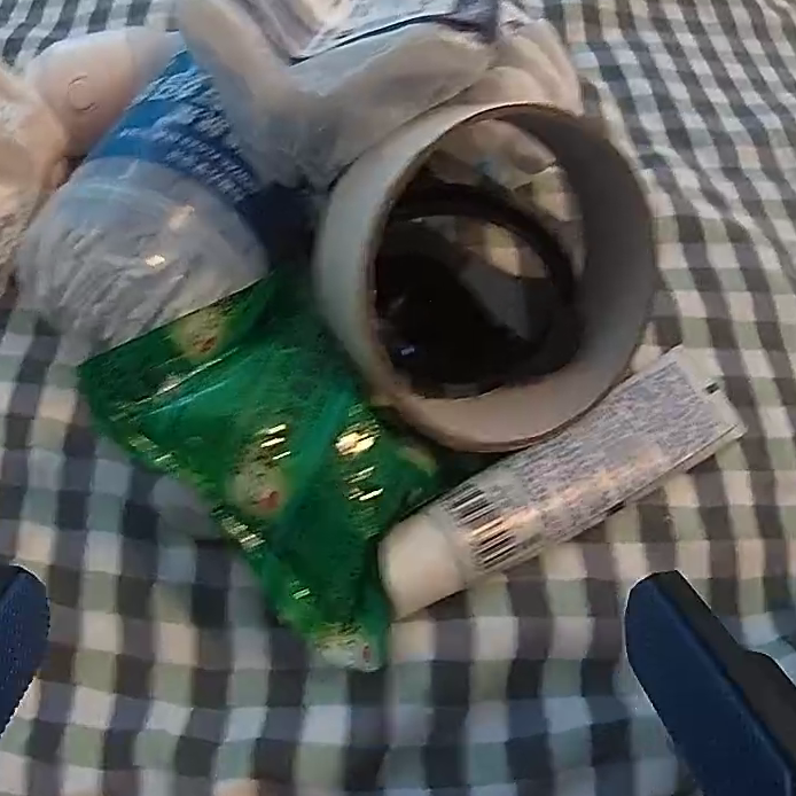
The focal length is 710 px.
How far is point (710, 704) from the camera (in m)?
0.075
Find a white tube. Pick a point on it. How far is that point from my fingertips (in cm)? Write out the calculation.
Where the fingertips would meet: pixel (335, 559), depth ≈ 13.1 cm
White tube: pixel (664, 419), depth ≈ 17.5 cm
Forward = object depth - fingertip depth = 17.5 - 13.1 = 4.4 cm
Right of the fingertips ≈ 8.8 cm
Down from the fingertips ≈ -2.3 cm
Distance = sqrt(forward^2 + right^2 + down^2) = sqrt(4.4^2 + 8.8^2 + (-2.3)^2) = 10.1 cm
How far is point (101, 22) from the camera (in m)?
0.266
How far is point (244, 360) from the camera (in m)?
0.151
